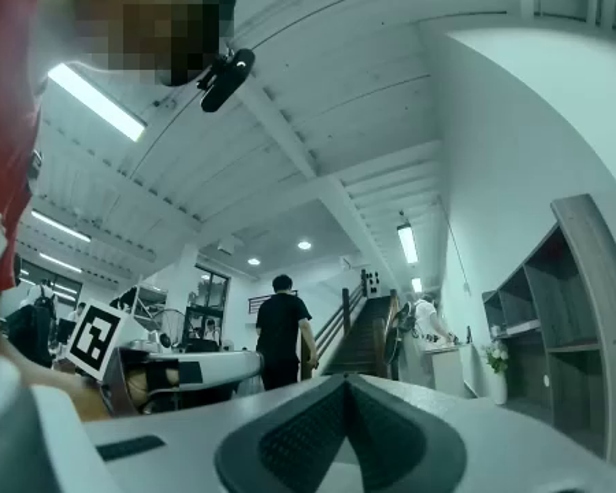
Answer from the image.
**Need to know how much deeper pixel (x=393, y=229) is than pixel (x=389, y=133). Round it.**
Around 1.3 m

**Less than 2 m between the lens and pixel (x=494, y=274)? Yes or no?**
Yes

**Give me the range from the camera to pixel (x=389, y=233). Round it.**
Around 3.2 m

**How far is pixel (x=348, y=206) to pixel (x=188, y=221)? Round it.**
Around 2.3 m

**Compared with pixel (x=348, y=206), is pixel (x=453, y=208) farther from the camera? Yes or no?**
No

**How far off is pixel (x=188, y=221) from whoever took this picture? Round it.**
Around 2.9 m

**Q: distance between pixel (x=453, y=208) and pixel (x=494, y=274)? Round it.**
Around 1.0 m

